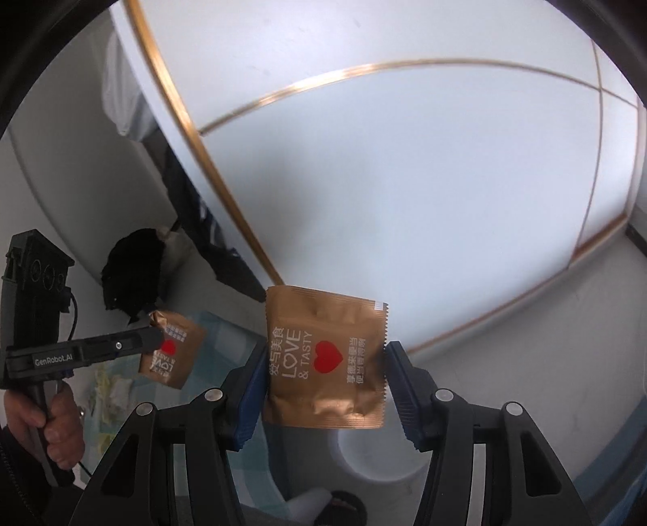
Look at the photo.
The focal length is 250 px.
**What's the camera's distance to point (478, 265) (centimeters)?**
40.4

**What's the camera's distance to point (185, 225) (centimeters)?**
43.3

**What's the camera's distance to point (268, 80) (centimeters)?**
17.3

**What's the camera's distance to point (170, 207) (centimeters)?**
216.9

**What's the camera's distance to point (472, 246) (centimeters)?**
36.9

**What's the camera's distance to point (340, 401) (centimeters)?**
9.9

